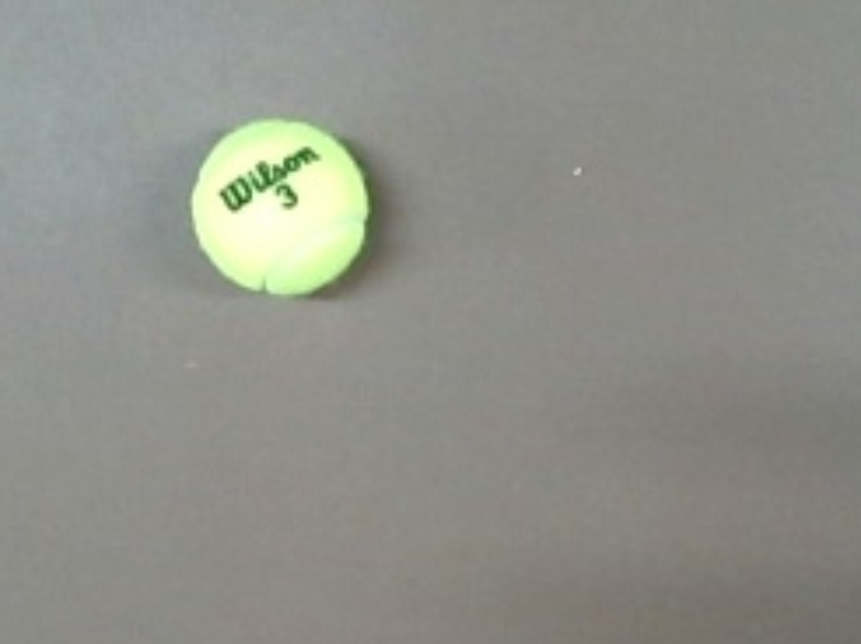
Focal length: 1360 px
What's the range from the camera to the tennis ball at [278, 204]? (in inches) 20.2 inches
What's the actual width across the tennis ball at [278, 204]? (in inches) 2.6 inches
